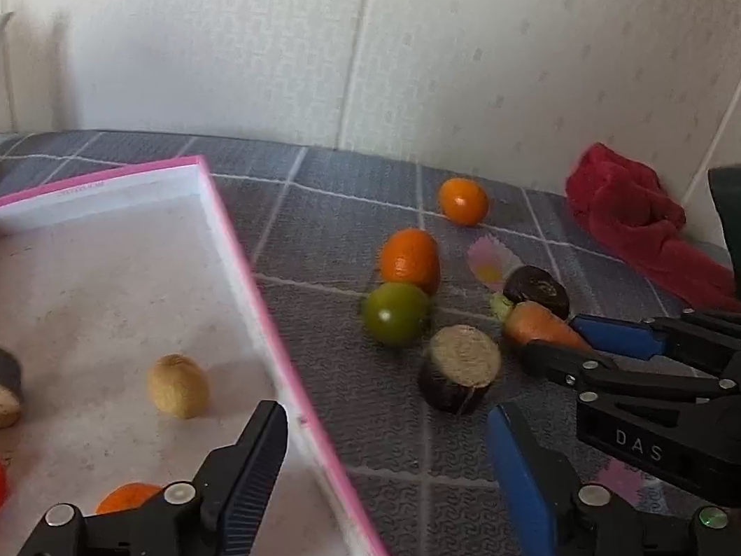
Q: Before I do anything, I need to know how wide the green tomato is. I need it in cm. A rough figure will do. Don't use digits.
A: three centimetres
Q: distance camera the green tomato
I need it in cm. A rough figure will do. Don't use digits.
A: twenty-one centimetres
Q: Estimate the distance that separates the green tomato seen at <396, 311> and the pink-rimmed white tray seen at <93, 276>. I need it in cm. A rough figure will do. Don't use digits.
A: eighteen centimetres
Q: I want to know how far the pink-rimmed white tray is from the camera. I need it in cm. A rough figure will do. Don't use digits.
A: twenty-one centimetres
